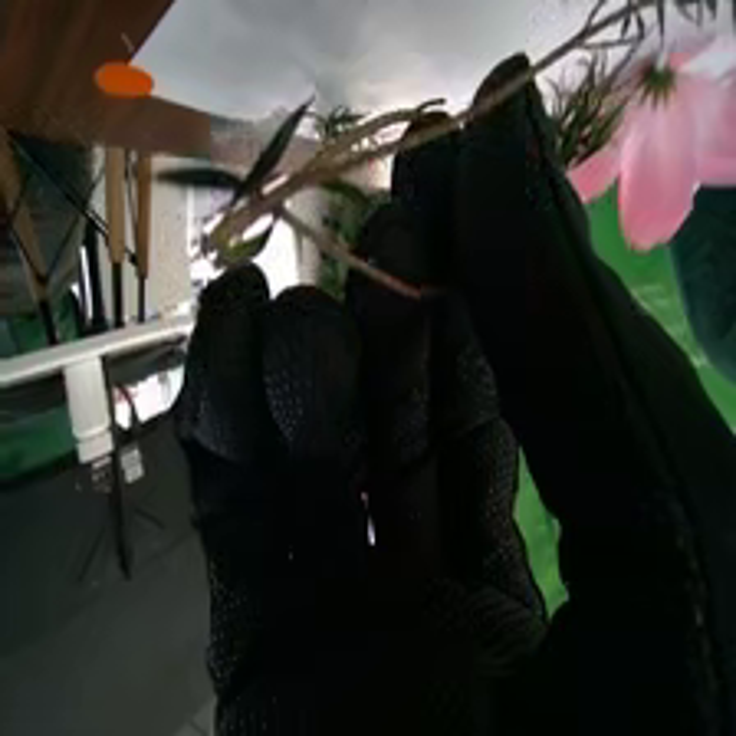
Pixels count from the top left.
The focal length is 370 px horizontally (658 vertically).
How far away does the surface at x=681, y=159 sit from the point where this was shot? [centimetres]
16.7 centimetres.

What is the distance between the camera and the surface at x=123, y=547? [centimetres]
59.2 centimetres.

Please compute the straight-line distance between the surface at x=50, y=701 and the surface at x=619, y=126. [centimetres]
72.2 centimetres.

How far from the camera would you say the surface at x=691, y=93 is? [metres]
0.169 metres.

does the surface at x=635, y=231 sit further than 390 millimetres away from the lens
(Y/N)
N.

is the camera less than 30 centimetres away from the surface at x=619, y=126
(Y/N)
Y.

